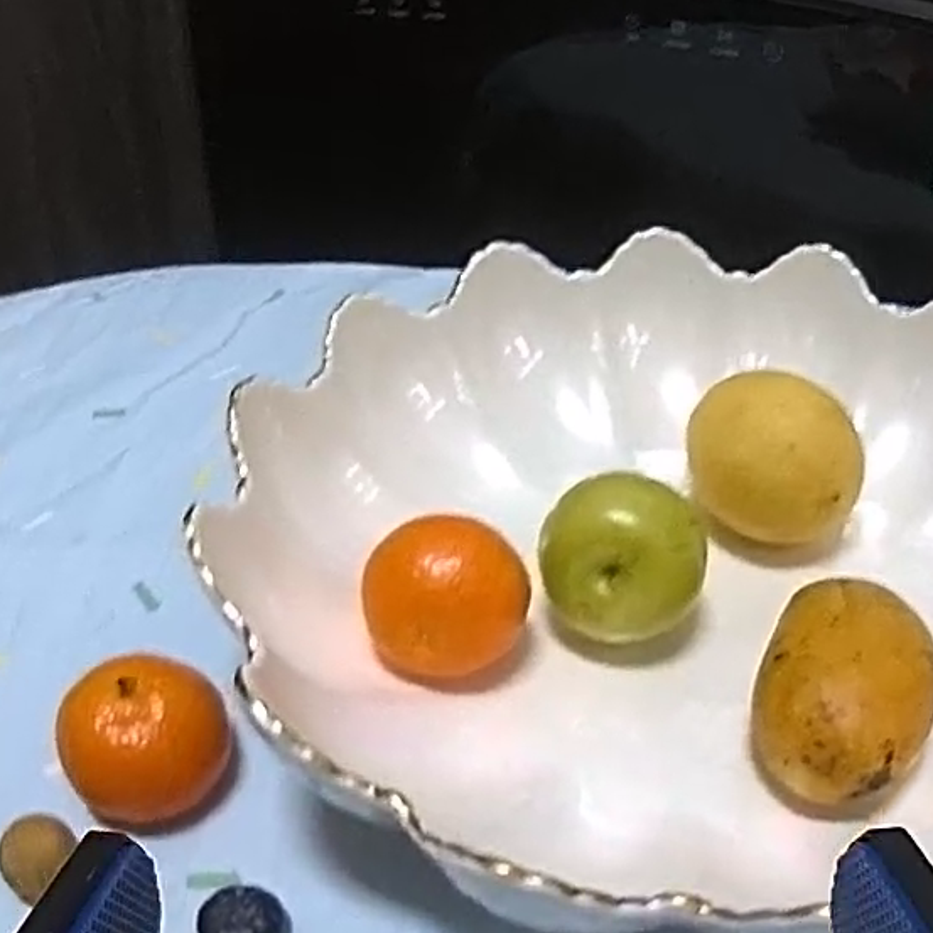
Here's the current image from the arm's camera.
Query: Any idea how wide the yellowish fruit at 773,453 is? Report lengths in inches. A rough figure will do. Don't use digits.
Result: Two inches
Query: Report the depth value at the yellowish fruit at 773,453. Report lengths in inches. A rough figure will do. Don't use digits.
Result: Twelve inches
